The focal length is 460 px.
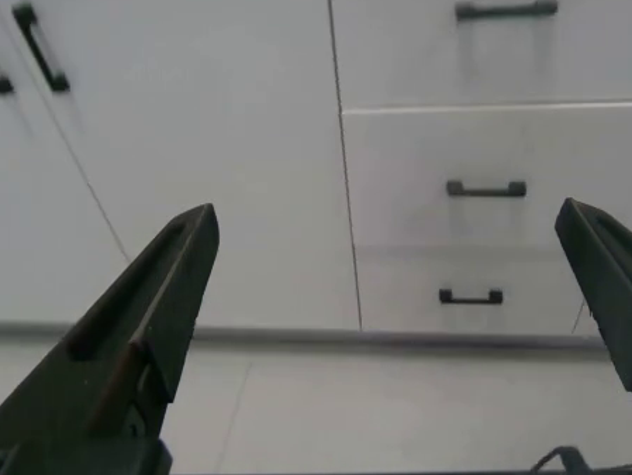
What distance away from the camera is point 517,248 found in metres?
0.65

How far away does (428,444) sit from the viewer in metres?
0.74

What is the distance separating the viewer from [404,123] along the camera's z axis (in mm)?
555

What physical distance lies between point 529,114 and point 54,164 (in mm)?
649

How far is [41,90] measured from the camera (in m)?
0.61

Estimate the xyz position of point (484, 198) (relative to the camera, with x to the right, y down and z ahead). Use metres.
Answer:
(0.230, -0.053, 0.604)

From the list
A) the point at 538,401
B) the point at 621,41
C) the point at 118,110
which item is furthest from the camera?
the point at 538,401

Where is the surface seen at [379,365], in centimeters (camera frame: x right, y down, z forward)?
(12.3, 24.3, 86.5)

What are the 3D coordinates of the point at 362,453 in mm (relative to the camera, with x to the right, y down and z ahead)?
(78, 351, 742)

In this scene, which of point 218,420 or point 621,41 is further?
point 218,420

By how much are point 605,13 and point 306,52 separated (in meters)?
0.32

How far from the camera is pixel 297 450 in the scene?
2.474 ft

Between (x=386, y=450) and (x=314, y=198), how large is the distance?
1.412 feet

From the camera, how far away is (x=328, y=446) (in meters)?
0.75

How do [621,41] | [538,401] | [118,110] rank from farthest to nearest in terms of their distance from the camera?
[538,401], [118,110], [621,41]

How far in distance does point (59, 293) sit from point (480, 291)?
0.76m

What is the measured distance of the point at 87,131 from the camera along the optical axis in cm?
64.1

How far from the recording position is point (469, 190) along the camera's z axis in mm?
581

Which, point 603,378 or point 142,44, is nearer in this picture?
point 142,44

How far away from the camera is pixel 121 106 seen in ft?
2.00

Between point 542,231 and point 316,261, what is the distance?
33.7cm

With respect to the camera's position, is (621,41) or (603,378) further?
(603,378)

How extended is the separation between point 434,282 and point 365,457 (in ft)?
1.00
